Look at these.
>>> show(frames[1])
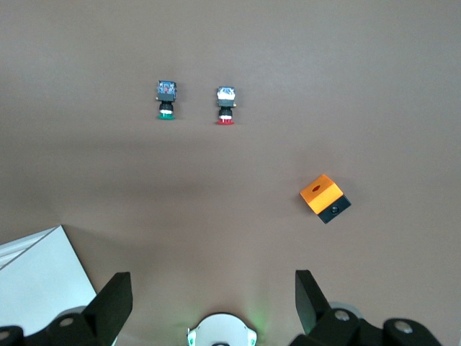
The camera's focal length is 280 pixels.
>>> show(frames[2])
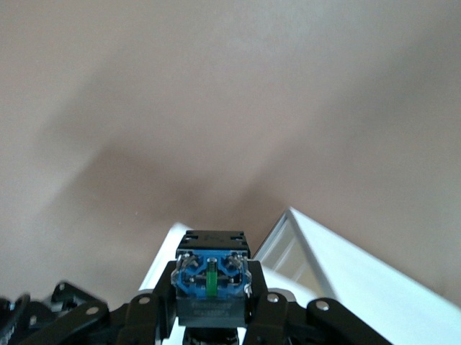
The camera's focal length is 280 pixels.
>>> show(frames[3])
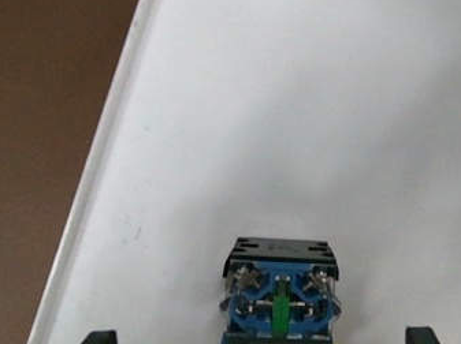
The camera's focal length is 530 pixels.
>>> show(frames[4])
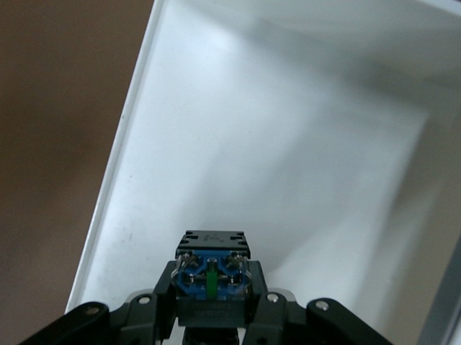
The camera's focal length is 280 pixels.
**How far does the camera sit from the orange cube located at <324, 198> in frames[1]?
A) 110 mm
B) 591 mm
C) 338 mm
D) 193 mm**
B) 591 mm

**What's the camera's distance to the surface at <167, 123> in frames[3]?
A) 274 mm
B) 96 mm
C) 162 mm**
A) 274 mm

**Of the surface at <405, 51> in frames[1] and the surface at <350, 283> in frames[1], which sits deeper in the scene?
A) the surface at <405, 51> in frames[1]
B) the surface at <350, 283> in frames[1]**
B) the surface at <350, 283> in frames[1]

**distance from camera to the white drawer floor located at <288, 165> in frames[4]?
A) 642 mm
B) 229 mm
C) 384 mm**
B) 229 mm

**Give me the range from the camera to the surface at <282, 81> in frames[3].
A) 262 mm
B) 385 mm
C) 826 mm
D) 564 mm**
A) 262 mm

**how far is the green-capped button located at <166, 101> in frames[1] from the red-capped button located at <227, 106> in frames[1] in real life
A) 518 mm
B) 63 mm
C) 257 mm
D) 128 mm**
D) 128 mm

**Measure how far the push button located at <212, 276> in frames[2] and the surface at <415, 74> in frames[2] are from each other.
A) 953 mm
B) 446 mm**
B) 446 mm

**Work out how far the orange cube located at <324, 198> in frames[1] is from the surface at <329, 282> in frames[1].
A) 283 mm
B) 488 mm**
A) 283 mm

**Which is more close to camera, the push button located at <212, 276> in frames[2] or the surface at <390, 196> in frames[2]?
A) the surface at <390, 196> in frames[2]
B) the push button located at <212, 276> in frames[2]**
B) the push button located at <212, 276> in frames[2]

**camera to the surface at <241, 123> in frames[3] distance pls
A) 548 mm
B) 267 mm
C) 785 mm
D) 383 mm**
B) 267 mm

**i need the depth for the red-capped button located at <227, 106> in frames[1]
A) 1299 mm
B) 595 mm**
B) 595 mm

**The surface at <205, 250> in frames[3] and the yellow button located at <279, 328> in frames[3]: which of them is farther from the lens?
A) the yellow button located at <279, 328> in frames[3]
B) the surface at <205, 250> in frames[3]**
B) the surface at <205, 250> in frames[3]

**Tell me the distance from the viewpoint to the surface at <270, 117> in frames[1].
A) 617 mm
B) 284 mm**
A) 617 mm

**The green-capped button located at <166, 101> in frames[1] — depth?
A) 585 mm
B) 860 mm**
A) 585 mm

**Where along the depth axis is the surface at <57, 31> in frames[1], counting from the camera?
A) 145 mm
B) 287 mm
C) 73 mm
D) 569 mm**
D) 569 mm

